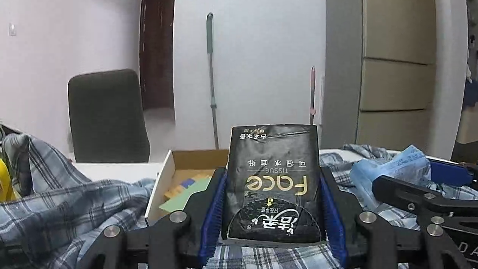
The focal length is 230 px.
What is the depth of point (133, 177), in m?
0.369
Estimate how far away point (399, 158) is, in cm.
16.4
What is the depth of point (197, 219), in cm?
7.8
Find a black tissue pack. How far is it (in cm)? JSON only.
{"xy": [273, 196], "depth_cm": 10.4}
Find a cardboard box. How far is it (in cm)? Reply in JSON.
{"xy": [181, 164], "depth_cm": 39.2}
